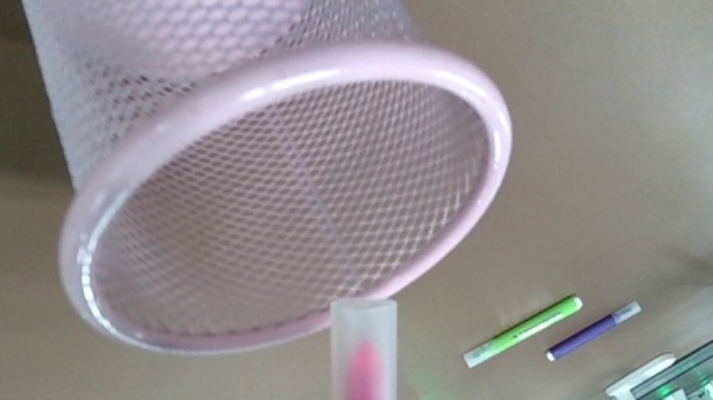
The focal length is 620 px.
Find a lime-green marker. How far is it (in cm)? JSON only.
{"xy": [550, 317], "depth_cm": 62.3}
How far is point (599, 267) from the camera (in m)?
0.587
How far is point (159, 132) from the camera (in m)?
0.086
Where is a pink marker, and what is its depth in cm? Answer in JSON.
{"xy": [363, 333], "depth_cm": 14.0}
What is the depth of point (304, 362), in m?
0.455
